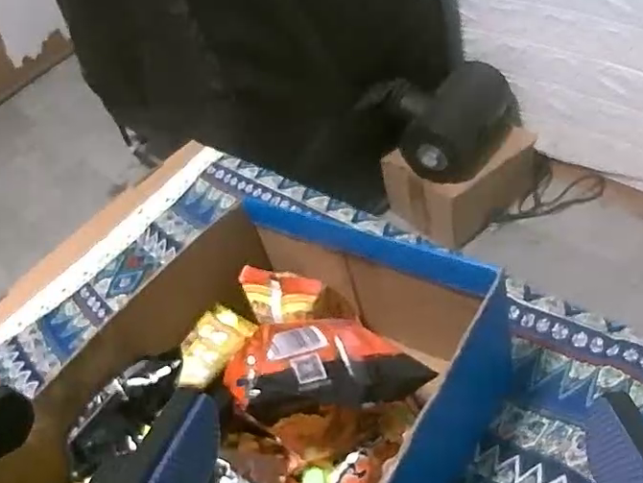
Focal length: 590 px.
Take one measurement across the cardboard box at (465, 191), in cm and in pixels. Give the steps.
Actual size ≈ 27.0 cm
Opposite edges: (390, 206), (534, 178)
Apparent size = sqrt((534 - 390)^2 + (206 - 178)^2) = 147 px
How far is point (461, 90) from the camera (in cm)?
98.0
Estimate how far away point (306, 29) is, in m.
0.80
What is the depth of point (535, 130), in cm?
107.7
